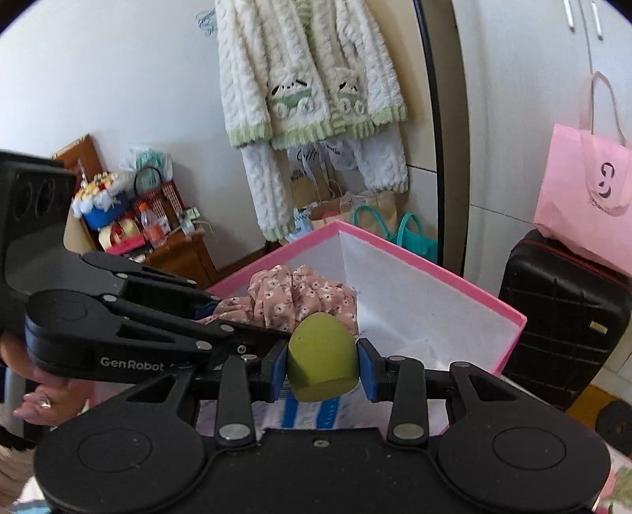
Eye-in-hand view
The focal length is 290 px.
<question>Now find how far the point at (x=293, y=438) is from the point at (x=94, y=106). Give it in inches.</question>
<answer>Roughly 57.1 in.</answer>
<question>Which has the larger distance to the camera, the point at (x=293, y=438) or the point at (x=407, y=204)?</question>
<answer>Probably the point at (x=407, y=204).</answer>
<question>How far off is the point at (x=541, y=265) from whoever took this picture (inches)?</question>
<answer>20.4 in or so.</answer>
